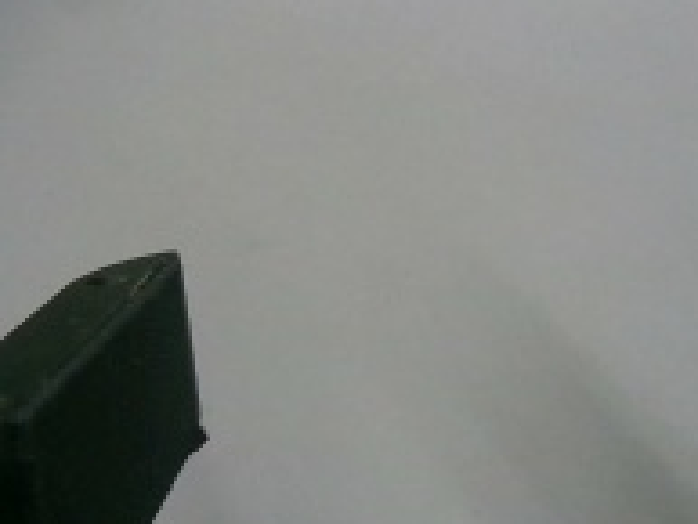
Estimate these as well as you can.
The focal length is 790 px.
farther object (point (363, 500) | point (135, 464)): Point (363, 500)
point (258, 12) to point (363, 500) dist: 18cm
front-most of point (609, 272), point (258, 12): Point (609, 272)
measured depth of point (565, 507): 15cm
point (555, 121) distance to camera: 20cm
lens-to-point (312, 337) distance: 19cm
